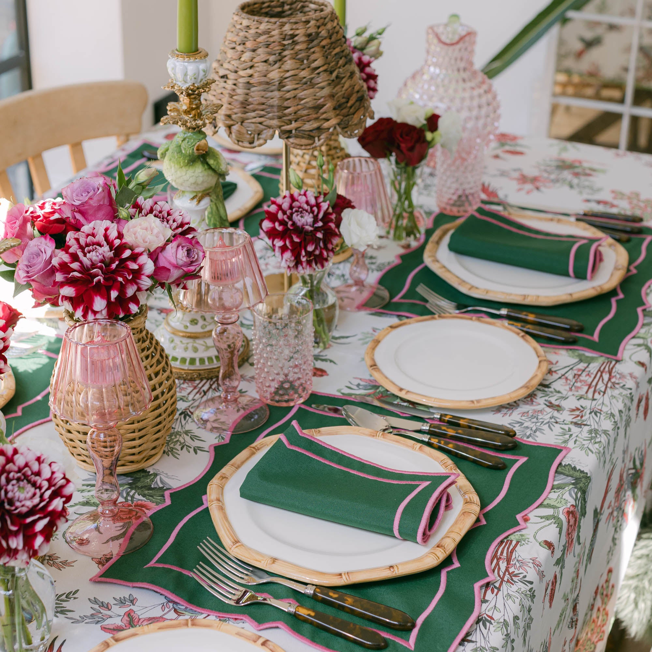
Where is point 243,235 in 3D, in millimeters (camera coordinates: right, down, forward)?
(-106, -115, 997)

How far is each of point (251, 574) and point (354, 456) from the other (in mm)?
193

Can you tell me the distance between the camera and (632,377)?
1.13m

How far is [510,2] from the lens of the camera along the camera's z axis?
305 cm

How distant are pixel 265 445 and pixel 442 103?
3.07ft

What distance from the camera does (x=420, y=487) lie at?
2.80 ft

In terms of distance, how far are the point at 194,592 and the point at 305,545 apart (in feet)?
0.40

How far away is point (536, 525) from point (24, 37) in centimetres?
283

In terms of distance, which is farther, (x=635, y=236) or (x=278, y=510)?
(x=635, y=236)

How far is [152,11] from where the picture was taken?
10.2 feet

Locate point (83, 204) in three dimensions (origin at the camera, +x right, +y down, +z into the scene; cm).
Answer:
(-26, -13, 83)

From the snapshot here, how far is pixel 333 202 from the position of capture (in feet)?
3.74

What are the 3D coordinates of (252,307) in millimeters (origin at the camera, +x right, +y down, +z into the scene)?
(-94, -23, 1000)

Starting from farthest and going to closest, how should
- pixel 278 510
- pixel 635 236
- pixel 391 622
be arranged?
1. pixel 635 236
2. pixel 278 510
3. pixel 391 622

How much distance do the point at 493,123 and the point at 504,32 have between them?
1689 millimetres

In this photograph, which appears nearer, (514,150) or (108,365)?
(108,365)

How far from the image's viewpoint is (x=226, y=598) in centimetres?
77

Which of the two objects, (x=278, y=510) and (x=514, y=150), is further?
(x=514, y=150)

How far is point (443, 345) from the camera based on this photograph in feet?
3.90

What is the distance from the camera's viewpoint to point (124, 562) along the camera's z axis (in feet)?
2.68

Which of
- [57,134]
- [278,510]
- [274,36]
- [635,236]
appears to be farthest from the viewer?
[57,134]

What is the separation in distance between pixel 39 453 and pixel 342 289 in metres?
0.77

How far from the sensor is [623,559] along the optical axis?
1.39m
